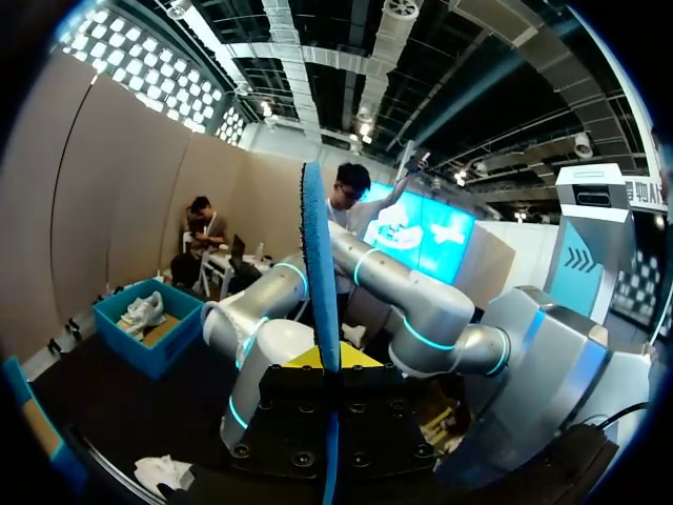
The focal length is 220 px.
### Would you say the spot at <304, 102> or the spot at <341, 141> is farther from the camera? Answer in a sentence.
From the camera's viewpoint, the farther of the spot at <304, 102> and the spot at <341, 141> is the spot at <341, 141>.

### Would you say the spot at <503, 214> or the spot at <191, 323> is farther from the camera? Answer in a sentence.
From the camera's viewpoint, the farther of the spot at <503, 214> and the spot at <191, 323> is the spot at <503, 214>.

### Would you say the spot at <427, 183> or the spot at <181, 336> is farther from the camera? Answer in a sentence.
From the camera's viewpoint, the farther of the spot at <427, 183> and the spot at <181, 336> is the spot at <427, 183>.

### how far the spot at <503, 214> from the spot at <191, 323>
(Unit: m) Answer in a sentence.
The direct distance between the spot at <503, 214> and the spot at <191, 323> works out to 8.40 m.

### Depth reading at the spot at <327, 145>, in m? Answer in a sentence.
The camera sees the spot at <327, 145> at a depth of 6.86 m.

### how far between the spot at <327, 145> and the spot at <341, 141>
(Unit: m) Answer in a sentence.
In the real scene, the spot at <327, 145> and the spot at <341, 141> are separated by 0.49 m, point to point.

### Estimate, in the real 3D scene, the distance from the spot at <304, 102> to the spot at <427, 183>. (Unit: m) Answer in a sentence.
From the spot at <304, 102> to the spot at <427, 183> it is 4.53 m.

